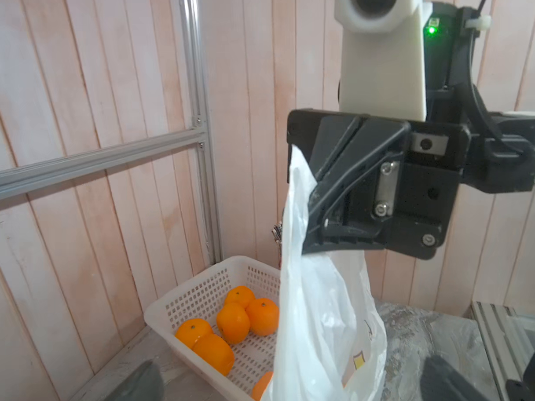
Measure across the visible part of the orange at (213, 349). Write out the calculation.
Physical span ≈ 7.5 cm
Edge pixels: (199, 338), (233, 365)
Span in pixels = √((233 − 199)² + (365 − 338)²) = 43 px
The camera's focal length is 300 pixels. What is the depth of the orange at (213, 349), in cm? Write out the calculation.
Distance from the camera = focal length × physical span ÷ span in pixels = 300 × 7.5 ÷ 43 = 52.3 cm
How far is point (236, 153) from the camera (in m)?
0.803
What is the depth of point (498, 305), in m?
0.717
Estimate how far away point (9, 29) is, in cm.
42.1
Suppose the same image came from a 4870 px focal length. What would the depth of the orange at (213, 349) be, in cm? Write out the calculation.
Distance from the camera = focal length × physical span ÷ span in pixels = 4870 × 7.5 ÷ 43 = 849.4 cm
